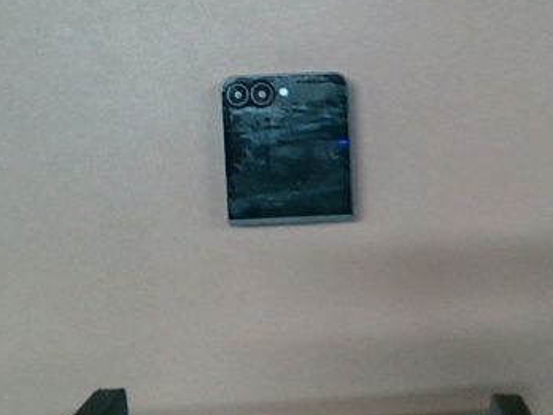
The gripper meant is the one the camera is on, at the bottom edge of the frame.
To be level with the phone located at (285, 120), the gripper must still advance 19.7 cm.
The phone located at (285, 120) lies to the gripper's left.
